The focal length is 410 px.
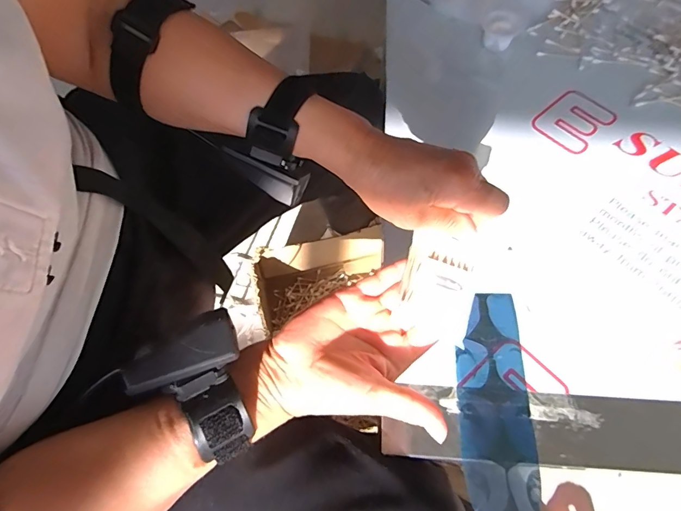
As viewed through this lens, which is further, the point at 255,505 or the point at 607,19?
the point at 607,19

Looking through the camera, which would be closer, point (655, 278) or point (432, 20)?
point (655, 278)

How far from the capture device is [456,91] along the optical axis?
0.527 m

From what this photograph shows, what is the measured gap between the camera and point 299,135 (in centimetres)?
28.9

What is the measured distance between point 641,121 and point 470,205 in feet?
1.197

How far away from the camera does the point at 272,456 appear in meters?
0.301

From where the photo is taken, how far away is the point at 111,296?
294mm

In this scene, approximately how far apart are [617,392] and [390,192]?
0.880ft

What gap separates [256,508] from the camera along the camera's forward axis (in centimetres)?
27.7

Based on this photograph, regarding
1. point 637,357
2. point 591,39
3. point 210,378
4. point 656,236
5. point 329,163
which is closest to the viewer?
point 210,378

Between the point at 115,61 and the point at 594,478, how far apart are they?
2.985 ft

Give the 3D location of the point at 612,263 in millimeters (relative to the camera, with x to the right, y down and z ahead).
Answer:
(273, 8, 407)

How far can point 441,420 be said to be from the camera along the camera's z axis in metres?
0.262

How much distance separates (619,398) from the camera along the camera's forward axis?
347mm

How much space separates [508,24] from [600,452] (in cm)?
51.4

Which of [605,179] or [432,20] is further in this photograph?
[432,20]

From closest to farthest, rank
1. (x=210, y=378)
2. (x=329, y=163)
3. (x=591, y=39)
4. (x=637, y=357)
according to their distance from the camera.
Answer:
(x=210, y=378), (x=329, y=163), (x=637, y=357), (x=591, y=39)

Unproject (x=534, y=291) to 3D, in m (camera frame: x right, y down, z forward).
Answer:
(0.188, 0.035, 0.394)

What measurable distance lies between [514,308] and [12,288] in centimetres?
37.4

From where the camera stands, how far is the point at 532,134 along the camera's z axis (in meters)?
0.485

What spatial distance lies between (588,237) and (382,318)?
0.839ft

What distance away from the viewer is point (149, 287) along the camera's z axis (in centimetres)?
33.3

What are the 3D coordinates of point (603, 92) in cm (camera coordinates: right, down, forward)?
(32.8, -20.4, 50.7)
